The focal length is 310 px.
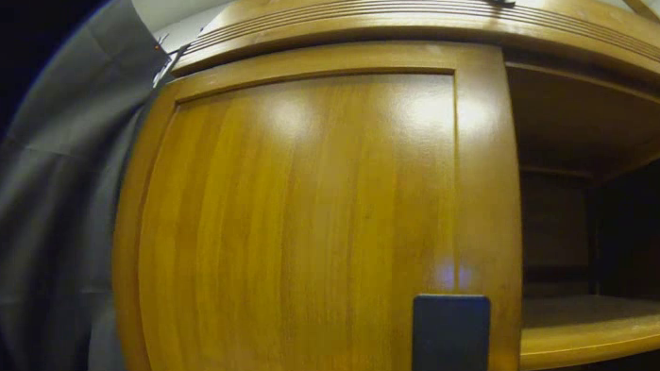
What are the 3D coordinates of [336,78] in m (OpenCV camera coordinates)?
(-0.001, -0.076, 0.181)

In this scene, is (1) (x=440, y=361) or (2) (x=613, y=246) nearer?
(1) (x=440, y=361)

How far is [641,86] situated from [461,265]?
0.230 meters

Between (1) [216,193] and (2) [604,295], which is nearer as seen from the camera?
(1) [216,193]

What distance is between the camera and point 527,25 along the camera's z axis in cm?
15.9

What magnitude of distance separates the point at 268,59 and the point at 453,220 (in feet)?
0.594

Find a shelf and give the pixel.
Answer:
[617, 332]

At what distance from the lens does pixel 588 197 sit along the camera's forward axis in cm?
38.9

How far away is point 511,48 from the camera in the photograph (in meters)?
0.169

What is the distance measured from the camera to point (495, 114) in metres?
0.146

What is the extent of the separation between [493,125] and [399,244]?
8.9 centimetres

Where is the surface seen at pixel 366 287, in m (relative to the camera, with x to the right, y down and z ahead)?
(0.015, 0.052, 0.130)

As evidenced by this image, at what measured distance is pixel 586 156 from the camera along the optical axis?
292 millimetres

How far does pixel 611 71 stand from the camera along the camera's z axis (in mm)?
144

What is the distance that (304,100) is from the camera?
0.180m

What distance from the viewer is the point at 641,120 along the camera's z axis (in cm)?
16.4

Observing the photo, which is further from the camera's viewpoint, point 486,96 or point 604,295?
point 604,295

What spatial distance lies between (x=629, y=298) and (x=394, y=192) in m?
0.399
